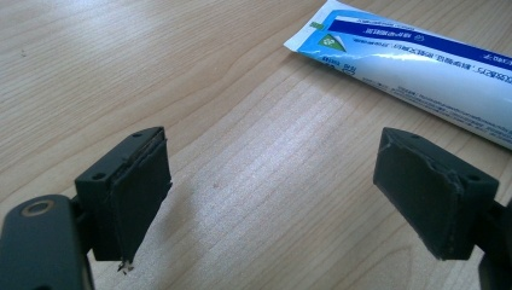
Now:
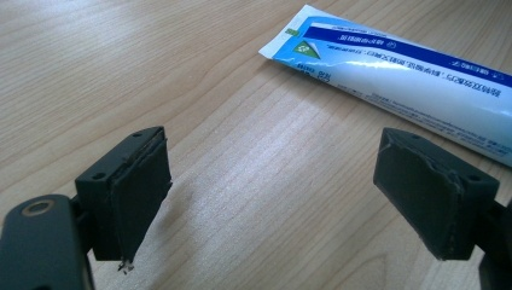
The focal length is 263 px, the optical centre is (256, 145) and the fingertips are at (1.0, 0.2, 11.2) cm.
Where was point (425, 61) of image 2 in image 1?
[454, 53]
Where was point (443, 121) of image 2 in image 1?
[472, 115]
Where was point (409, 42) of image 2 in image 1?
[437, 35]
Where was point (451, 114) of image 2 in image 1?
[480, 108]
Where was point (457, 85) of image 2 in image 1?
[488, 78]
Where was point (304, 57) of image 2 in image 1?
[330, 50]
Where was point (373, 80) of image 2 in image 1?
[400, 73]
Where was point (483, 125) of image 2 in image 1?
out of view
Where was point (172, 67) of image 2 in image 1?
[198, 58]
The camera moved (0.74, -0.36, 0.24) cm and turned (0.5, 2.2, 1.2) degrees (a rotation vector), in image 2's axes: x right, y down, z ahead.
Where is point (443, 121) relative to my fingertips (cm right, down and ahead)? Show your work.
Match in image 1: (472, 115)
Lens distortion: small
With the camera's turn undone = (472, 115) rotated by (-0.5, -2.2, -1.2) degrees = (455, 114)
Disparity in x = 455 − 443 = 12 px
Pixels from centre = 455 − 256 = 199 px
Depth = (focal length × move right − pixels from centre × move ahead) ÷ disparity = (263 × 0.74 − 199 × 0.24) ÷ 12 = (194.62 − 47.76) ÷ 12 = 146.86 ÷ 12 = 12.2 cm
Right of the camera = (x − centre x) × depth ÷ focal length = (443 − 256) × 12.2 ÷ 263 = 8.7 cm
Down from the camera = (y − centre y) × depth ÷ focal length = (121 − 145) × 12.2 ÷ 263 = -1.1 cm
Offset = (right, down, depth) − fingertips = (8.7, -1.1, 12.2) − (1.0, 0.2, 11.2) = (7.7, -1.3, 1.0) cm
Between the fingers? no
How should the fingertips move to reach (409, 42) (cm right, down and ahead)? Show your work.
Match in image 1: (437, 35)
Lens distortion: small
With the camera's turn undone = (437, 35) rotated by (-0.5, -2.2, -1.2) degrees = (420, 37)
Disparity in x = 420 − 409 = 11 px
Pixels from centre = 420 − 256 = 164 px
Depth = (focal length × move right − pixels from centre × move ahead) ÷ disparity = (263 × 0.74 − 164 × 0.24) ÷ 11 = (194.62 − 39.36) ÷ 11 = 155.26 ÷ 11 = 14.1 cm
Right of the camera = (x − centre x) × depth ÷ focal length = (409 − 256) × 14.1 ÷ 263 = 8.2 cm
Down from the camera = (y − centre y) × depth ÷ focal length = (42 − 145) × 14.1 ÷ 263 = -5.5 cm
Offset = (right, down, depth) − fingertips = (8.2, -5.5, 14.1) − (1.0, 0.2, 11.2) = (7.2, -5.7, 2.9) cm
Between the fingers? no
